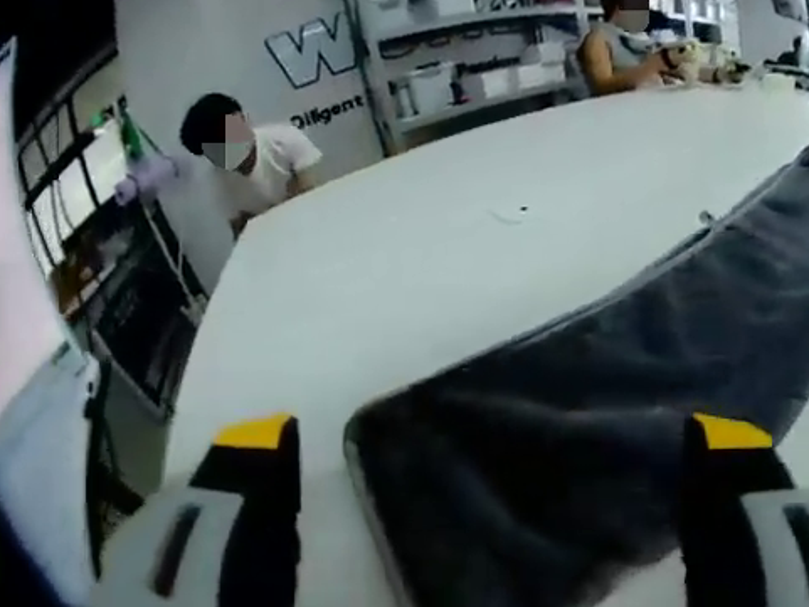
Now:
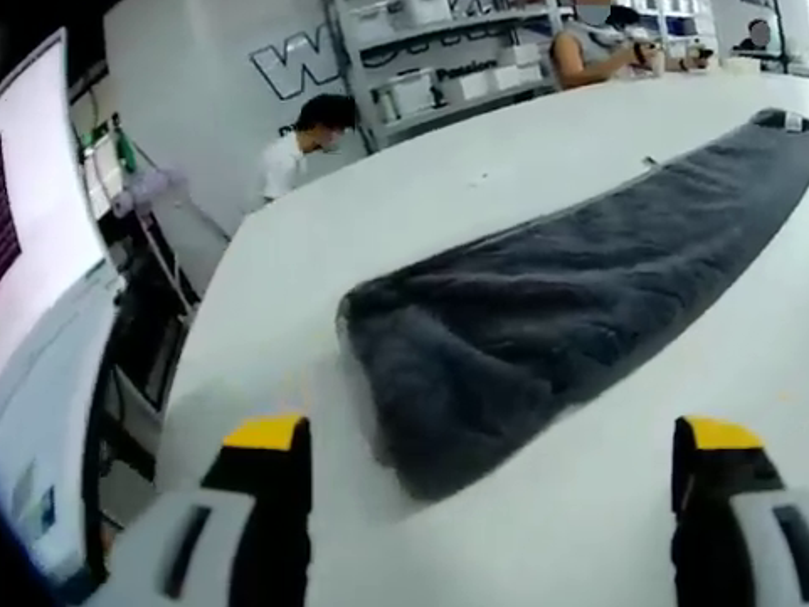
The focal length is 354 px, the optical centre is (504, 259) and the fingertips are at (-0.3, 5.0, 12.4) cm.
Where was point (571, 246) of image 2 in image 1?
[628, 357]
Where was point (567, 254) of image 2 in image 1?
[629, 370]
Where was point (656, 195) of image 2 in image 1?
[722, 275]
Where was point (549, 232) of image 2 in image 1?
[603, 331]
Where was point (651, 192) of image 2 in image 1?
[716, 269]
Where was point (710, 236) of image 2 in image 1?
[785, 344]
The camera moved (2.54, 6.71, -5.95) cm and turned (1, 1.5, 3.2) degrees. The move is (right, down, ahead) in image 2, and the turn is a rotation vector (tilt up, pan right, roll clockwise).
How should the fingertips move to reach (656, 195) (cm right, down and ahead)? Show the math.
Same point in image 1: (722, 275)
Lens distortion: too large to triangulate
Depth ≈ 30.5 cm
Right of the camera ≈ 14.3 cm
Down from the camera ≈ -5.9 cm
From the fingertips = (right, down, depth) - fingertips = (14.3, -5.9, 30.5) - (-0.3, 5.0, 12.4) = (14.6, -10.9, 18.1) cm
If I closed now, would that point be between the fingertips? no
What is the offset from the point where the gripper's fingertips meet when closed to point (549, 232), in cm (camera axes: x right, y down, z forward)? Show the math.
Same point in image 1: (603, 331)
Lens distortion: small
With the camera's turn undone = (603, 331) rotated by (-1, -1.5, -3.2) degrees = (597, 332)
Disparity in y = 332 - 232 = 100 px
Pixels from centre = 332 - 259 = 73 px
Depth = (focal length × move down - pixels from centre × move ahead) / disparity = (354 × 6.71 - 73 × (-5.95)) / 100 = (2375.34 - (-434.35)) / 100 = 2809.69 / 100 = 28.1 cm
Right of the camera = (x - centre x) × depth / focal length = (549 - 504) × 28.1 / 354 = 3.6 cm
Down from the camera = (y - centre y) × depth / focal length = (232 - 259) × 28.1 / 354 = -2.1 cm
From the fingertips = (right, down, depth) - fingertips = (3.6, -2.1, 28.1) - (-0.3, 5.0, 12.4) = (3.9, -7.1, 15.7) cm
If I closed now, would that point be between the fingertips? no
